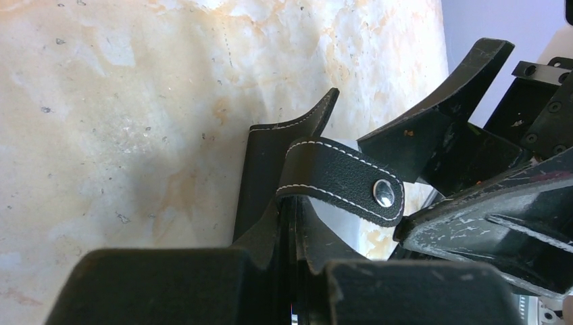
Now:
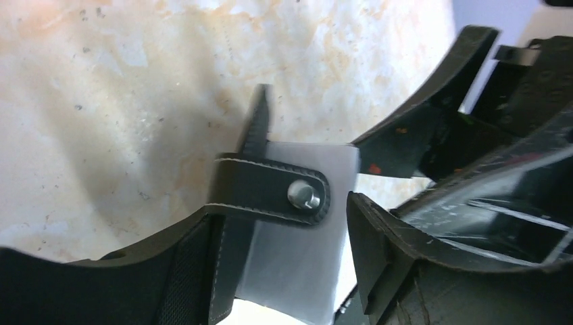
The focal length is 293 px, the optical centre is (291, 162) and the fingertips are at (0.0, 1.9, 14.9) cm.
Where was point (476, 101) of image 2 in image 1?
[491, 115]
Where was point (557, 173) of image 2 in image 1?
out of view
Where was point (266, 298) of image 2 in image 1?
out of view
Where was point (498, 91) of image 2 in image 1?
[515, 107]
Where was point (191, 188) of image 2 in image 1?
[180, 209]
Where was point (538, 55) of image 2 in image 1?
[566, 74]
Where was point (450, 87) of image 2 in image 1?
[460, 95]
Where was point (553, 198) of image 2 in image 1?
out of view
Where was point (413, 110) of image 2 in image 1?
[421, 113]
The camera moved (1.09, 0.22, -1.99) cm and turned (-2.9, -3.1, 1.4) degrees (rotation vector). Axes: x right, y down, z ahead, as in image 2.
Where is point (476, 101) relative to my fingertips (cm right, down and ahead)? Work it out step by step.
Match in image 1: (491, 115)
Lens distortion: small
Corrected for the turn = (491, 115) rotated by (2.9, 3.1, -1.4) degrees = (516, 92)
Disparity in x = 516 - 476 = 40 px
Pixels from centre = 516 - 291 = 225 px
Depth = (focal length * move right - pixels from centre * move ahead) / disparity = (293 * 1.09 - 225 * (-1.99)) / 40 = (319.37 - (-447.75)) / 40 = 767.12 / 40 = 19.2 cm
Right of the camera ≈ 12.3 cm
Down from the camera ≈ -4.1 cm
From the fingertips = (right, down, depth) - fingertips = (12.3, -4.1, 19.2) - (0.0, 1.9, 14.9) = (12.3, -6.0, 4.3) cm
If I closed now, would that point be between the fingertips? no
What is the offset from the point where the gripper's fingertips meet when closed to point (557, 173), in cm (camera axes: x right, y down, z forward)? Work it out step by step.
Match in image 1: out of view, so can't triangulate
Depth by eye ≈ 13.0 cm
Right of the camera ≈ 12.0 cm
Down from the camera ≈ 0.5 cm
From the fingertips = (right, down, depth) - fingertips = (12.0, 0.5, 13.0) - (0.0, 1.9, 14.9) = (12.0, -1.4, -1.9) cm
If I closed now, would that point be between the fingertips? no
